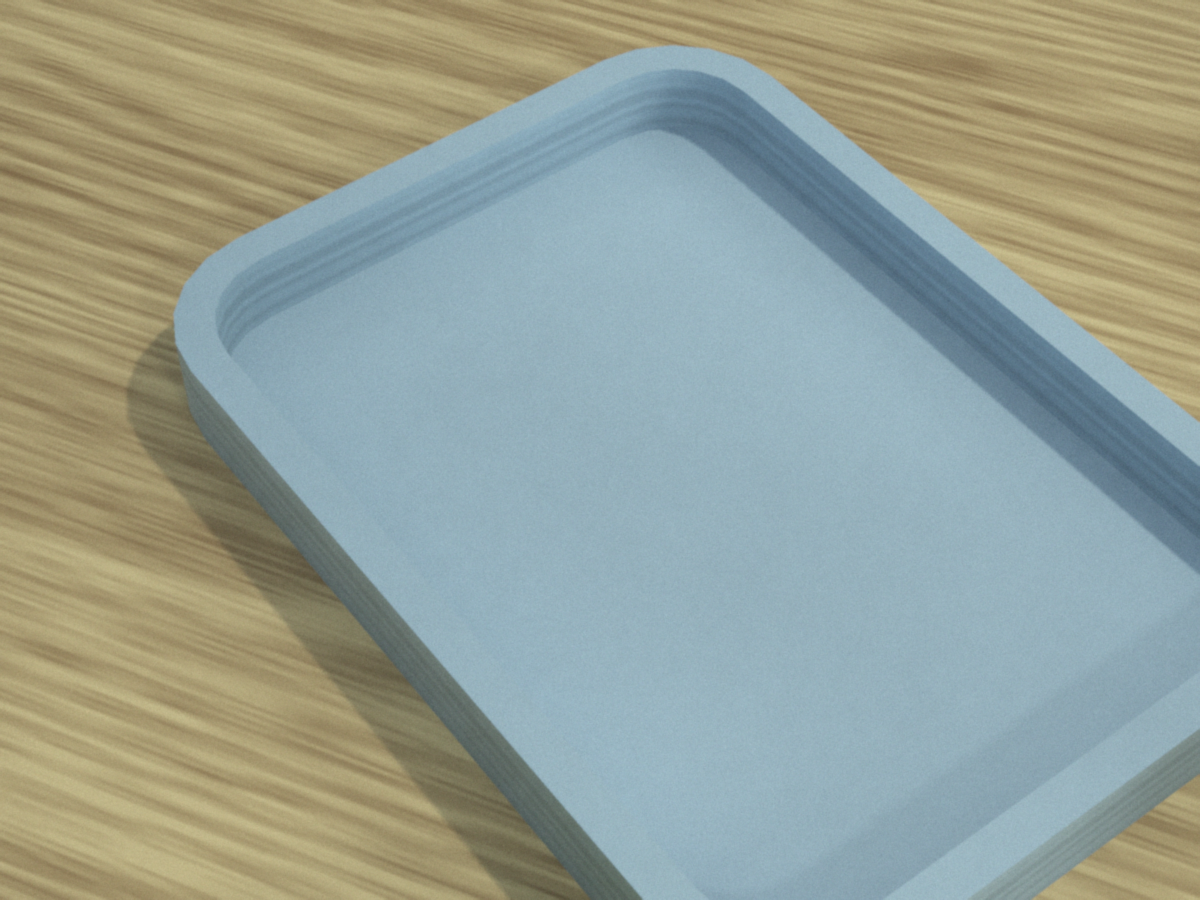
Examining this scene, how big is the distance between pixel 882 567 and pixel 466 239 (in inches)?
4.32

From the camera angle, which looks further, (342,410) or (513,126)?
(513,126)

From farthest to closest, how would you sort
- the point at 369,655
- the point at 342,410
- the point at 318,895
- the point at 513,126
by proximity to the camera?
the point at 513,126 → the point at 342,410 → the point at 369,655 → the point at 318,895

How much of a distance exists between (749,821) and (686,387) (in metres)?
0.092

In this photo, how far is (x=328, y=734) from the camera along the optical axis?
13.97 inches

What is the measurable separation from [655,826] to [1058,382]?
114 mm

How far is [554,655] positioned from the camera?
1.186 ft

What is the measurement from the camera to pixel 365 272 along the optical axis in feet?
1.377

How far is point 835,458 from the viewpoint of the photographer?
0.389m

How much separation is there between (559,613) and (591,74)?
4.82 inches

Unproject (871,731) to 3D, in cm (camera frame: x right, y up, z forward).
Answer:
(4.4, -4.6, 35.2)

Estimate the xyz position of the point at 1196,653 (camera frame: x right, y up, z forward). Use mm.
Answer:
(99, -34, 362)

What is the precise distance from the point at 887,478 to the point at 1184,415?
52 mm

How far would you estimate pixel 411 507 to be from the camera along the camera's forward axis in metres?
0.382

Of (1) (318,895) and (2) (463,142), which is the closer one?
(1) (318,895)

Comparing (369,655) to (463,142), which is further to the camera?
(463,142)

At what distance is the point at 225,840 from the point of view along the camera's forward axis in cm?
34.2

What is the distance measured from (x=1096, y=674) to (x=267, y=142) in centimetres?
20.2

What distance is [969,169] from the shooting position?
44.3 centimetres

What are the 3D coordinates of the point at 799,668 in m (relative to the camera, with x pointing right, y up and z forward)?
(0.033, -0.036, 0.360)

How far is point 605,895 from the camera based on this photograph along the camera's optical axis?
329 millimetres

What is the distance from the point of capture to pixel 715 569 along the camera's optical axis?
37.3 centimetres

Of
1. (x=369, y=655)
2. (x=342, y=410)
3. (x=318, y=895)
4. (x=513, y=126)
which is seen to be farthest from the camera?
(x=513, y=126)
